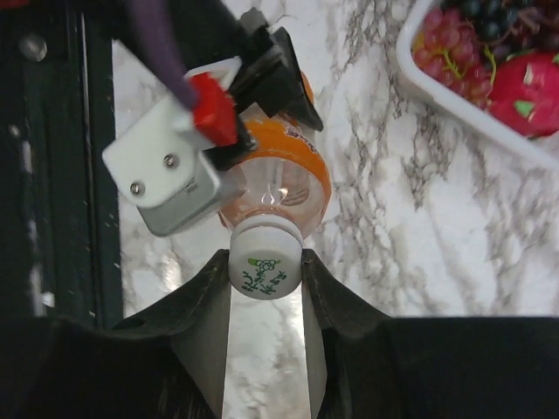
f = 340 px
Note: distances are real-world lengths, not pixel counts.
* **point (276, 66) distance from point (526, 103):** 334 mm
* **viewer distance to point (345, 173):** 438 mm
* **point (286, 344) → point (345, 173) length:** 233 mm
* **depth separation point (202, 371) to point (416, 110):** 360 mm
